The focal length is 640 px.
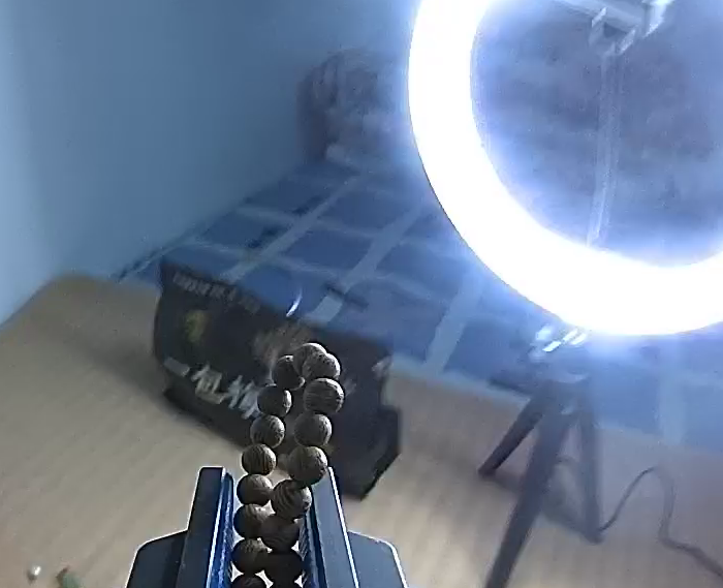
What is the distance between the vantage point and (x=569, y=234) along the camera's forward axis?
1.224 ft

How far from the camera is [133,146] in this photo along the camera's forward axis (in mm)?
827

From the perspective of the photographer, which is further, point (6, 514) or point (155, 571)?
point (6, 514)

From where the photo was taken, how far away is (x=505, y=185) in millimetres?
383

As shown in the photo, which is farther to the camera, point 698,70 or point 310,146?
point 310,146

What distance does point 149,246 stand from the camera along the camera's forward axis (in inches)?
36.01

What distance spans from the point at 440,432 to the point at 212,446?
0.214 m

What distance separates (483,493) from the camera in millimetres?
529

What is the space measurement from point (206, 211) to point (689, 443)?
80.3 cm

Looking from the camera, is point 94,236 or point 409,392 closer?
point 409,392

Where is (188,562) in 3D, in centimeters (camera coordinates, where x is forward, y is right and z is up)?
(8.6, -2.5, -4.0)

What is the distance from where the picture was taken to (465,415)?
2.031 ft

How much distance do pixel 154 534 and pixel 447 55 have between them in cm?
40.5

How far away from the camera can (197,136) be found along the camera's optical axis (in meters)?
0.957

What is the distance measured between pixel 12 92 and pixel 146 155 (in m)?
0.260

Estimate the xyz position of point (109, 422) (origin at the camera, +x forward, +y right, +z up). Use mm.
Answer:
(561, -237, -122)

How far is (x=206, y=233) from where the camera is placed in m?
0.997
